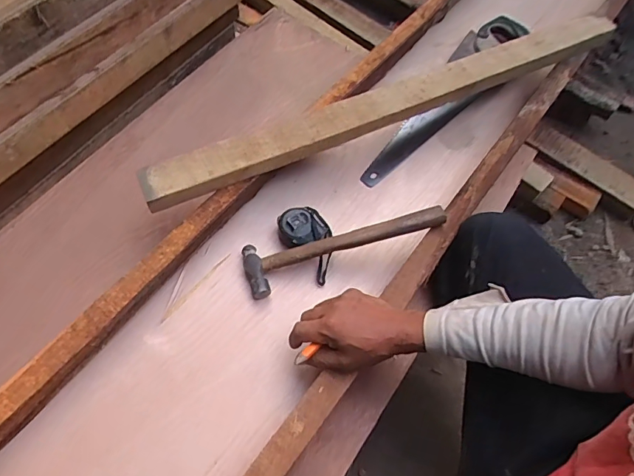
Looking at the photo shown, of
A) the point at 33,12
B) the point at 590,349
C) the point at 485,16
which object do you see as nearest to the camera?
the point at 590,349

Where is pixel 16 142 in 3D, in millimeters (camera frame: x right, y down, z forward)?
(-443, -141, 619)

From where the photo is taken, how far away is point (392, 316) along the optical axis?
1.734 ft

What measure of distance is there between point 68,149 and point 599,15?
0.998 meters

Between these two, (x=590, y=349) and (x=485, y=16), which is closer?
(x=590, y=349)

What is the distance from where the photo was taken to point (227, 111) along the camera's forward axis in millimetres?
804

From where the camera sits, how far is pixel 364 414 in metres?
0.581

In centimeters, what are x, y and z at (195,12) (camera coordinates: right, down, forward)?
(-22.7, -41.8, 80.8)

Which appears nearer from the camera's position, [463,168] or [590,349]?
[590,349]

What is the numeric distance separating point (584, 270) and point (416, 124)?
17.88 inches

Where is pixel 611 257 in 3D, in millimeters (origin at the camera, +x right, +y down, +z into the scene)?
(583, 39, 927)

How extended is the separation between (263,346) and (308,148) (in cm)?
29.1

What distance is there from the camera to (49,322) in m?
0.622

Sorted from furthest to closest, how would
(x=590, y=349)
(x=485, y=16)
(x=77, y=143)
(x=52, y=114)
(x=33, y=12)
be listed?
(x=485, y=16) > (x=77, y=143) > (x=52, y=114) > (x=33, y=12) > (x=590, y=349)

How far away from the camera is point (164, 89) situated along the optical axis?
2.896 feet

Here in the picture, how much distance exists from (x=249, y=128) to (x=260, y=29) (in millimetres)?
249

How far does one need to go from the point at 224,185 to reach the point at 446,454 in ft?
1.776

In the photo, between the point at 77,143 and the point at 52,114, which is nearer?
the point at 52,114

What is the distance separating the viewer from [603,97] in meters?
1.023

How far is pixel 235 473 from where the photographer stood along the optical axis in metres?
0.517

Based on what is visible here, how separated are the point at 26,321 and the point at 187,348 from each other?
25.1cm

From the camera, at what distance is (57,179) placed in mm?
748

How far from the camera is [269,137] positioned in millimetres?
643
